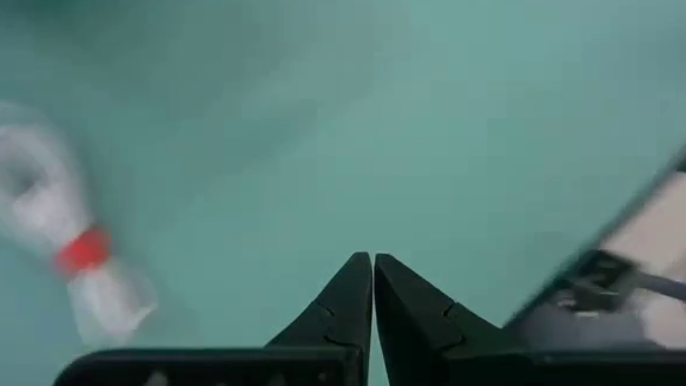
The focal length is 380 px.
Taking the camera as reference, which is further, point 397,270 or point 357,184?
point 357,184

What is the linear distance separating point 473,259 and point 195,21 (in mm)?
303

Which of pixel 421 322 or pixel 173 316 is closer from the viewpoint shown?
pixel 421 322

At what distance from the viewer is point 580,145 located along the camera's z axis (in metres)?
0.399

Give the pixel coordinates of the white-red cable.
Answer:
(59, 248)

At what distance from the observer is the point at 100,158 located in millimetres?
213

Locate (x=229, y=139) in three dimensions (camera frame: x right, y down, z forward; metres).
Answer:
(-0.072, -0.034, 0.242)

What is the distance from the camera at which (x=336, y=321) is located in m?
0.065

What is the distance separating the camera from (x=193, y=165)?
23.6 cm

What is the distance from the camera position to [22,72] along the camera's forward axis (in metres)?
0.190

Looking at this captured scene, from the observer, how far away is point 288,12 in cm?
24.1

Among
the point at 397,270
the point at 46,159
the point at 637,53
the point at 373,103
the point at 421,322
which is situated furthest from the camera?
the point at 637,53

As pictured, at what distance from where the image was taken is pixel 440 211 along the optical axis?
0.334 m

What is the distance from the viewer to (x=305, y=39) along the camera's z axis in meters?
0.250

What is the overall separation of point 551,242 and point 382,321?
1.281 feet

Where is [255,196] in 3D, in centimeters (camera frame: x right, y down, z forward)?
(-5.9, 0.3, 25.8)

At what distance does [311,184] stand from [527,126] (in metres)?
0.220

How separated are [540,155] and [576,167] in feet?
0.206
